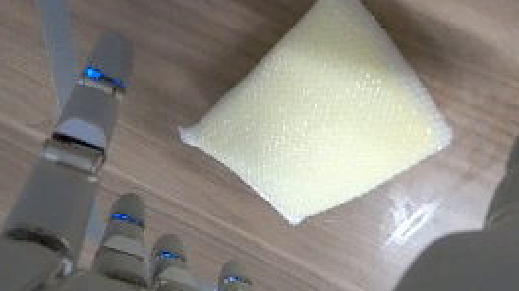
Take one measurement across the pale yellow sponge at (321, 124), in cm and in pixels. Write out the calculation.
True size ≈ 7.1 cm
Edge pixels: (261, 61), (379, 184)
Apparent size = √((379 − 261)² + (184 − 61)²) = 170 px
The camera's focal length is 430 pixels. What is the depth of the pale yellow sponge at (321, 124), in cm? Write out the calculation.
Distance = focal length × true size / apparent size = 430 × 7.1 / 170 = 18.0 cm
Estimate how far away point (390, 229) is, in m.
0.233
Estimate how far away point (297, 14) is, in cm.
17.3
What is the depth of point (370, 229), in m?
0.238
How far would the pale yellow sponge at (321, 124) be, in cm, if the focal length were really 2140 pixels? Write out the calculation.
Distance = focal length × true size / apparent size = 2140 × 7.1 / 170 = 89.4 cm
